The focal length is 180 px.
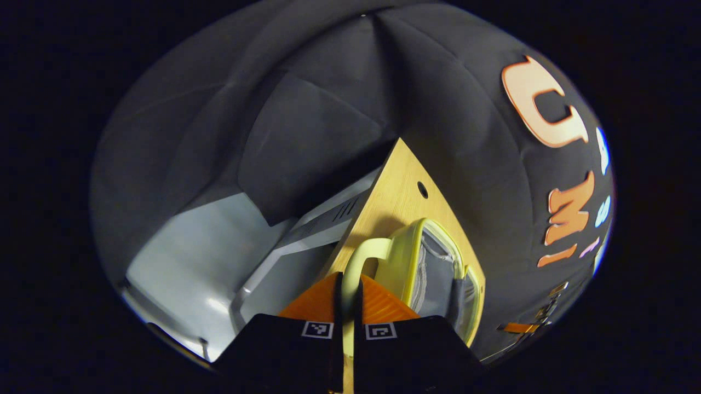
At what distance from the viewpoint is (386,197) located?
0.998 feet

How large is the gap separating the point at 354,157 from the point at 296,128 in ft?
0.734

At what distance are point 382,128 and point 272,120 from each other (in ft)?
1.111

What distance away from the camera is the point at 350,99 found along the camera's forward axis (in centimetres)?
41.7

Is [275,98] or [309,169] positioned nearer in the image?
[275,98]

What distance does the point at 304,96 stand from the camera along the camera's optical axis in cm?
38.6

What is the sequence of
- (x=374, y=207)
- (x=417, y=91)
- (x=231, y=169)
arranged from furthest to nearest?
(x=231, y=169) → (x=417, y=91) → (x=374, y=207)

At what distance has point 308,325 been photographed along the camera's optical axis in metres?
0.060

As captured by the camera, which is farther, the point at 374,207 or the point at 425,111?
the point at 425,111

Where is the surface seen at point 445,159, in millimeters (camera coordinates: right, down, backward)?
(303, -147, -483)

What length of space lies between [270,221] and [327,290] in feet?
2.435

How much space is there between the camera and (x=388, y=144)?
560 millimetres

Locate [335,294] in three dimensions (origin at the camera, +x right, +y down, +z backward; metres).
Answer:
(-0.009, 0.071, -0.100)

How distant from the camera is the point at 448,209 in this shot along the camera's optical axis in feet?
1.844

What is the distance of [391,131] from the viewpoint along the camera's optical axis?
1.699ft

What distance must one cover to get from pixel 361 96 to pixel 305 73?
0.570 feet

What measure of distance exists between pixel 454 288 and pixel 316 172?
0.558 m

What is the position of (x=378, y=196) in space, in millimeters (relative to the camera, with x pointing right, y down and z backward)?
(48, -8, -288)

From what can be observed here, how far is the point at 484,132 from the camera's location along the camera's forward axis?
0.338 m

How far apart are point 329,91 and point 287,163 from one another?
299 mm

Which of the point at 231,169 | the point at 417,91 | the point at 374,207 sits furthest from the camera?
the point at 231,169

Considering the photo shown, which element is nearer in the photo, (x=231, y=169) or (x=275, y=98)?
(x=275, y=98)

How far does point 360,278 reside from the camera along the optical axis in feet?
0.412
